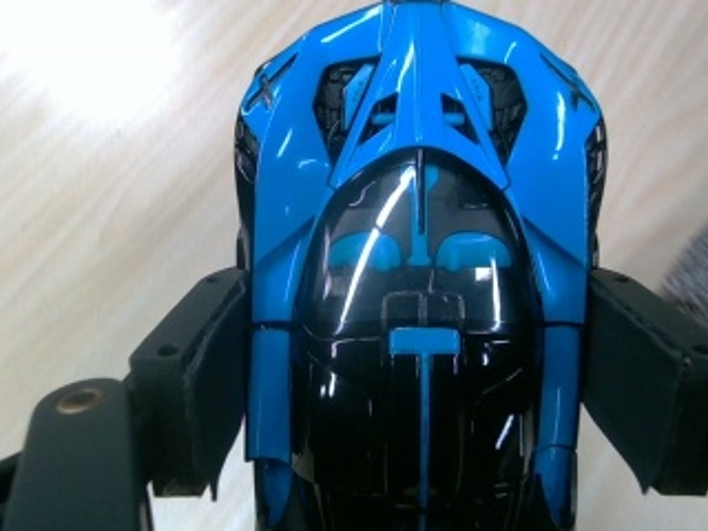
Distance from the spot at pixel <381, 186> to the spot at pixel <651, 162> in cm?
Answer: 16.2 centimetres
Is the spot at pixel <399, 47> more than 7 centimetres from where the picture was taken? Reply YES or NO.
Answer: YES
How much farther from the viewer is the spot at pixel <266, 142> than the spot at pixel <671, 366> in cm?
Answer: 2.5 centimetres
